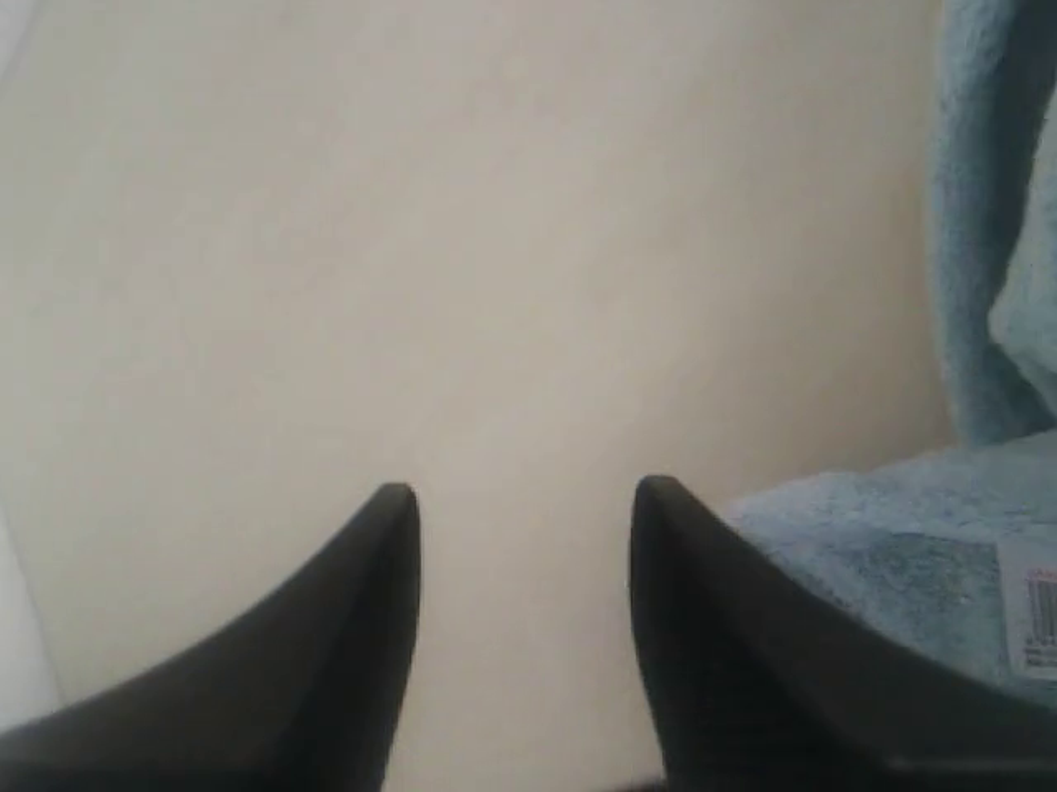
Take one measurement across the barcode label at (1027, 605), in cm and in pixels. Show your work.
Real size ≈ 2.8 cm
Edge pixels: (1027, 542), (1027, 675)
Size in pixels = 675 - 542 = 133 px
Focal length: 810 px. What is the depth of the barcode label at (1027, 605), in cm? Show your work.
Distance from the camera = focal length × real size / size in pixels = 810 × 2.8 / 133 = 17.1 cm
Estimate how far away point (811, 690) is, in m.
0.063
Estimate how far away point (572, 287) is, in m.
0.258
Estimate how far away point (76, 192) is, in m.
0.468
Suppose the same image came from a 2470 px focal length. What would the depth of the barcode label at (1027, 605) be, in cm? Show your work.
Distance from the camera = focal length × real size / size in pixels = 2470 × 2.8 / 133 = 52.0 cm
